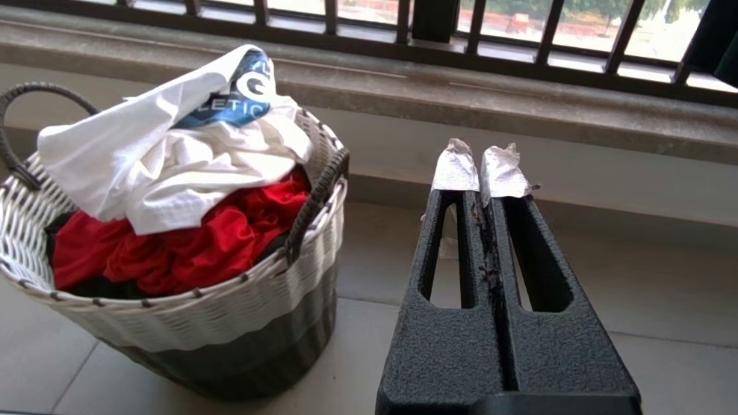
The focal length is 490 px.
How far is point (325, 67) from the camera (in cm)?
87.1
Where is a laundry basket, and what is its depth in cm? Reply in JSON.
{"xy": [229, 337], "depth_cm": 53.1}
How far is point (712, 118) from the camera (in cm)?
91.8
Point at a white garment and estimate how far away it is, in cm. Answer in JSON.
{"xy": [146, 171], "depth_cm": 46.3}
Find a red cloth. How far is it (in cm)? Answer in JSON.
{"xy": [176, 261], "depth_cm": 46.8}
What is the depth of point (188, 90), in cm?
50.6
